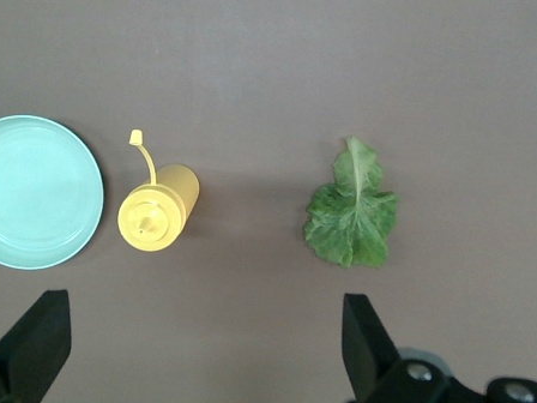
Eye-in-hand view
If the camera image were flipped horizontally, on which side of the yellow squeeze bottle at (155,212) would the green lettuce leaf appear, right or left? Answer: left
From the camera's view, which side of the yellow squeeze bottle at (155,212) faces away from the green lettuce leaf, right or left, so a sideways reach there won't hit the green lettuce leaf? Answer: left
